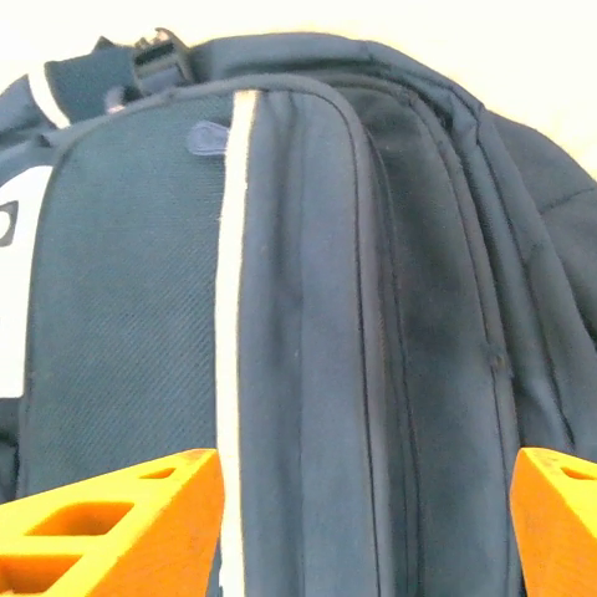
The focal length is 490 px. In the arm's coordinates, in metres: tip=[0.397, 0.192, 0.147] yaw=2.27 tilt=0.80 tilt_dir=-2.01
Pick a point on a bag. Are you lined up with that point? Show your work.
Bag: pixel (273, 249)
Spot straight below the gripper: (450, 451)
Error right in the image ≈ -0.049 m
Error up in the image ≈ 0.062 m
Image right, in the arm's axes = (cos(yaw), sin(yaw)) = (cos(2.27), sin(2.27)) = (-0.644, 0.765)
Image up, in the arm's axes = (-sin(yaw), cos(yaw)) = (-0.765, -0.644)
Move = error right · image right + error up · image up = -0.049 · (-0.644, 0.765) + 0.062 · (-0.765, -0.644) = (-0.016, -0.077) m
Target = tip + move = (0.397, 0.192) + (-0.016, -0.077) = (0.381, 0.115) m
Distance to move = √((-0.016)² + (-0.077)²) = 0.079 m
Lined up (within 0.02 m)? 0.079 ≥ 0.02, so no
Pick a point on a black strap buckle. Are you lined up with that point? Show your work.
Black strap buckle: pixel (162, 65)
Spot straight below the gripper: (450, 451)
Error right in the image ≈ -0.144 m
Error up in the image ≈ 0.184 m
Image right, in the arm's axes = (cos(yaw), sin(yaw)) = (cos(2.27), sin(2.27)) = (-0.644, 0.765)
Image up, in the arm's axes = (-sin(yaw), cos(yaw)) = (-0.765, -0.644)
Move = error right · image right + error up · image up = -0.144 · (-0.644, 0.765) + 0.184 · (-0.765, -0.644) = (-0.048, -0.229) m
Target = tip + move = (0.397, 0.192) + (-0.048, -0.229) = (0.349, -0.037) m
Distance to move = √((-0.048)² + (-0.229)²) = 0.234 m
Lined up (within 0.02 m)? 0.234 ≥ 0.02, so no
